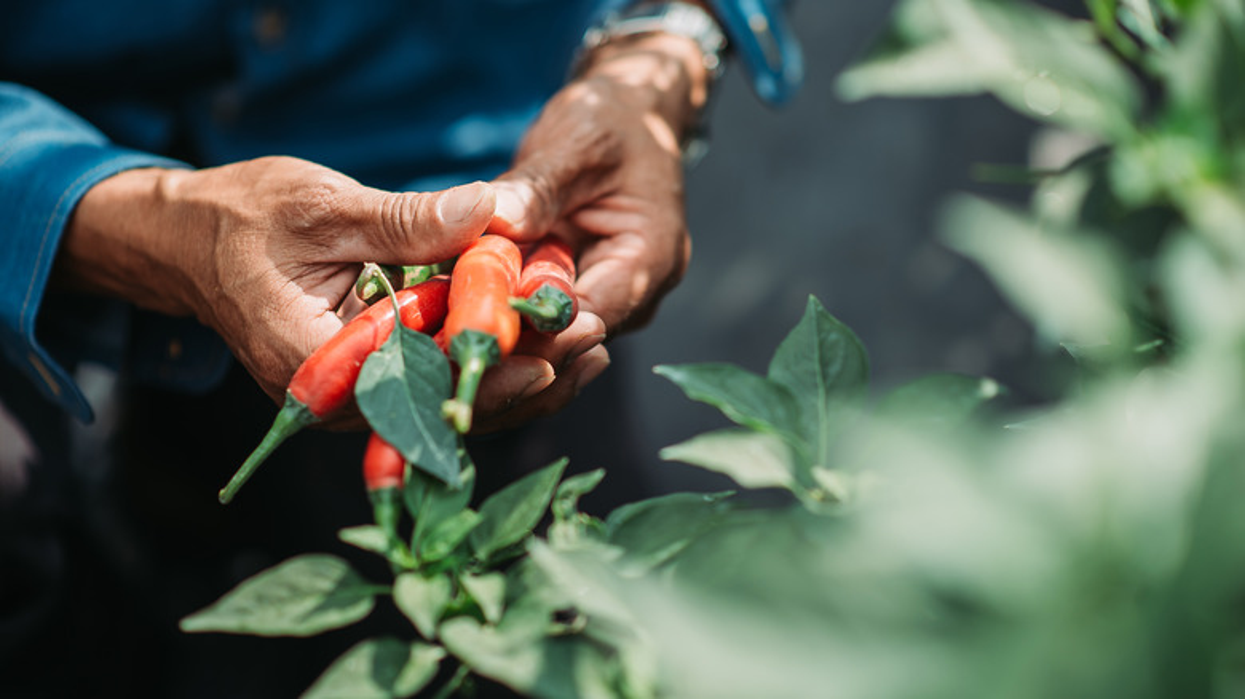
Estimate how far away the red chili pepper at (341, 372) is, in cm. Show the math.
Edges: (218, 493), (446, 303)
Real span ≈ 8.6 cm
Span in the image = √((446 − 218)² + (493 − 303)²) = 297 px
Focal length ≈ 2320 px
Depth = focal length × real span / span in the image = 2320 × 8.6 / 297 = 67.2 cm
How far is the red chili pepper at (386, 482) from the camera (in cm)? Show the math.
Edges: (372, 433), (391, 546)
Real span ≈ 3.2 cm
Span in the image = √((391 − 372)² + (546 − 433)²) = 115 px
Depth = focal length × real span / span in the image = 2320 × 3.2 / 115 = 64.6 cm
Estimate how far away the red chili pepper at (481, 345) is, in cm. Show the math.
Edges: (469, 246), (468, 432)
Real span ≈ 5.3 cm
Span in the image = √((469 − 468)² + (432 − 246)²) = 186 px
Depth = focal length × real span / span in the image = 2320 × 5.3 / 186 = 66.1 cm
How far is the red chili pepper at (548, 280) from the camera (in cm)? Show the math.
Edges: (546, 238), (546, 333)
Real span ≈ 2.8 cm
Span in the image = 333 − 238 = 95 px
Depth = focal length × real span / span in the image = 2320 × 2.8 / 95 = 68.4 cm
